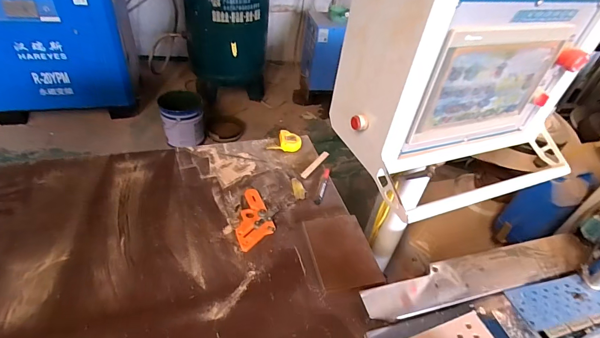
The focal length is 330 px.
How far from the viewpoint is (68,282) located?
0.655 meters

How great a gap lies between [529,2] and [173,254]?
78.3 centimetres

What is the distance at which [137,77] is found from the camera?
2503 mm

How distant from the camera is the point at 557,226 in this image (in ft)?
3.217

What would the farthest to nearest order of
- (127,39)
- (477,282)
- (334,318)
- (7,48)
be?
(127,39) > (7,48) > (477,282) > (334,318)

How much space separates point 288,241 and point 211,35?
2025 mm

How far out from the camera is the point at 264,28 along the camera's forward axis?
8.189 ft

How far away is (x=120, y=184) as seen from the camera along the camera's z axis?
2.860 feet

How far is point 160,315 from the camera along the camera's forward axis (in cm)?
61.6

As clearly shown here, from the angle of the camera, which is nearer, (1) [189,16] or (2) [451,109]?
(2) [451,109]

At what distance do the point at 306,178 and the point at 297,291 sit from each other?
335mm

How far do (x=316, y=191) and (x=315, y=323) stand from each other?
1.155 ft

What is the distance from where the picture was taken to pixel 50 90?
2203mm

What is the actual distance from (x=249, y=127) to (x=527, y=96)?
2037mm

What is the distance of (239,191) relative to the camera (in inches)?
34.97

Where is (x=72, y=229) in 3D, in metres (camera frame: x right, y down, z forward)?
(-0.521, 0.138, 0.756)

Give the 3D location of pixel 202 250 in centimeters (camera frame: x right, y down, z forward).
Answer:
(-21.8, 18.2, 73.9)

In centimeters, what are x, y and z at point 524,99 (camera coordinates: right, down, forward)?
(41.9, -13.0, 61.6)

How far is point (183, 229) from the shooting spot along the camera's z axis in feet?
2.550

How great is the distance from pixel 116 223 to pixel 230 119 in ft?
5.858

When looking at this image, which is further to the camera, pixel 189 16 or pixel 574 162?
pixel 189 16

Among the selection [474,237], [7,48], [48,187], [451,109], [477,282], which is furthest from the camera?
[7,48]

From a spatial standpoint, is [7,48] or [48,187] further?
[7,48]
